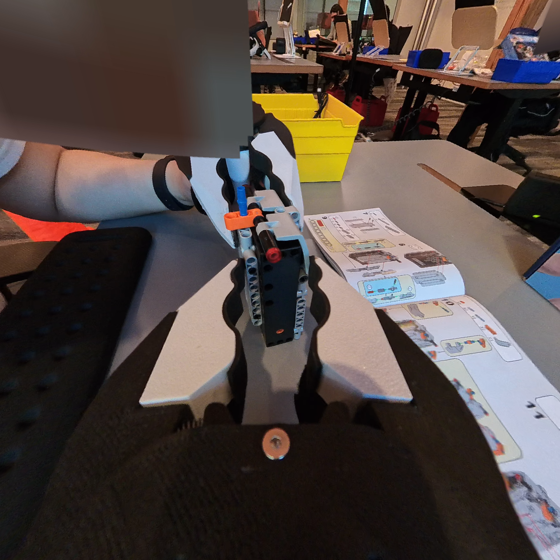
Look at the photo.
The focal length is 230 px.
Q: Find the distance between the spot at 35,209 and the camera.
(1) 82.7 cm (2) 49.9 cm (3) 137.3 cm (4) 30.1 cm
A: 4
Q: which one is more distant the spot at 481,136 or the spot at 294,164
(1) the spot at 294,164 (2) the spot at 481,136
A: 2
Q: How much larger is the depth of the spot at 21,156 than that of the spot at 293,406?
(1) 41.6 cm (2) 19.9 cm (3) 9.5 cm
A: 3
